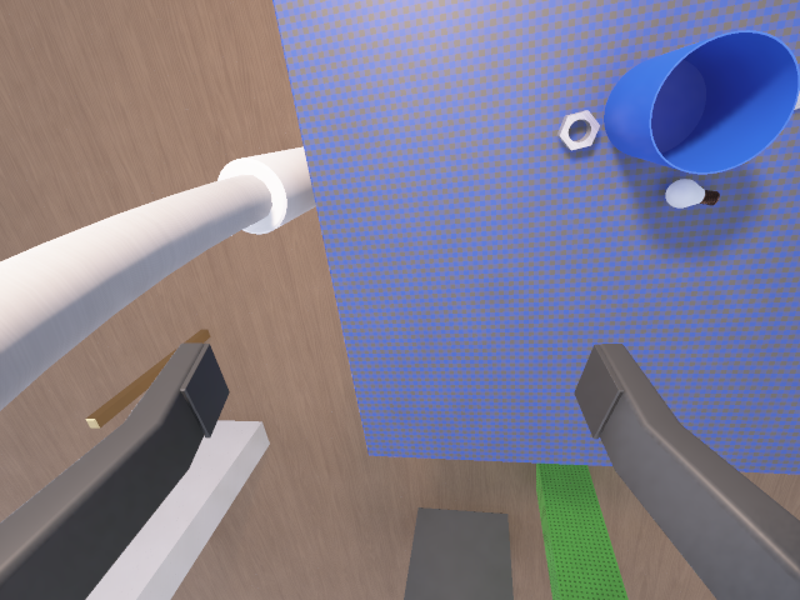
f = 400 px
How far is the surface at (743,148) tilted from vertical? 0°
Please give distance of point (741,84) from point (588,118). 113 mm
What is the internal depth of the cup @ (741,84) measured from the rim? 118 mm
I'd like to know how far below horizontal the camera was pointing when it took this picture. 63°
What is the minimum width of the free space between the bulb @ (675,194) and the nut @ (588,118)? 90 mm
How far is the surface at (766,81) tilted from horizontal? 90°
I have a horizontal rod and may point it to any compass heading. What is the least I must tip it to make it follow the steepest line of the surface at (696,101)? 0°
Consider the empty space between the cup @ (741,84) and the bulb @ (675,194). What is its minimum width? 28 mm
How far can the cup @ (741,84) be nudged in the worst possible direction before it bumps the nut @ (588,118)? 8 mm
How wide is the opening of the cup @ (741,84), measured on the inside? 87 mm
